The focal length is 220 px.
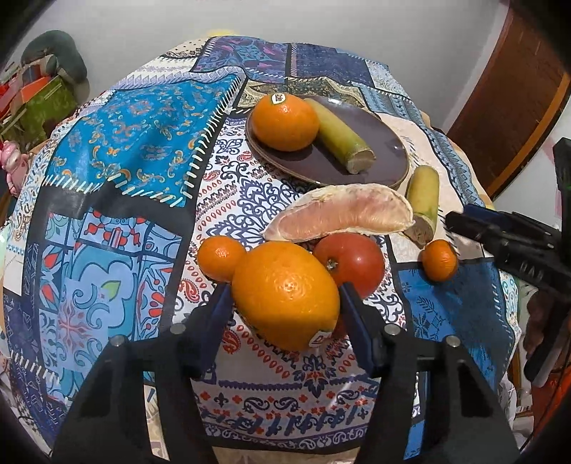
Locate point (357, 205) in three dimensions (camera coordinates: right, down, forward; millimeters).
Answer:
(49, -18, 148)

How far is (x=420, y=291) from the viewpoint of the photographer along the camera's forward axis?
0.157 metres

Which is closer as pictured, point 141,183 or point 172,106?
point 141,183

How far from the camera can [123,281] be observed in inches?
4.84

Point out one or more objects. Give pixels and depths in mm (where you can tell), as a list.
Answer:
- patchwork tablecloth (135,143): 171 mm
- pomelo wedge (339,211): 151 mm
- small mandarin (218,257): 127 mm
- big orange (285,309): 92 mm
- tomato (352,261): 123 mm
- wooden door (514,106)

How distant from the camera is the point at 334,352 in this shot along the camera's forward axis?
4.83 inches

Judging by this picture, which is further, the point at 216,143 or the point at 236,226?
the point at 216,143

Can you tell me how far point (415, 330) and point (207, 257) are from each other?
16.1 centimetres

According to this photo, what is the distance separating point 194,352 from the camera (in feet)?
0.211

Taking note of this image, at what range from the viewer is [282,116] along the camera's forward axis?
176 millimetres

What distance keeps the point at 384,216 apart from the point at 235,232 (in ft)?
0.355

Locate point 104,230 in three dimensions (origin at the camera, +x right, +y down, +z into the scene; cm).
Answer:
(-14.0, 0.0, 12.6)

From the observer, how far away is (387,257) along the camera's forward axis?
171 mm

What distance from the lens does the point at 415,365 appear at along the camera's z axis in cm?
5.3

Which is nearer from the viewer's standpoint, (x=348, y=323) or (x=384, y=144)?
(x=348, y=323)

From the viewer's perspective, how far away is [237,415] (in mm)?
84

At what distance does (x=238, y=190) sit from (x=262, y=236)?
4.8 centimetres

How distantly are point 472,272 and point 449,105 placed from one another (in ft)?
7.332
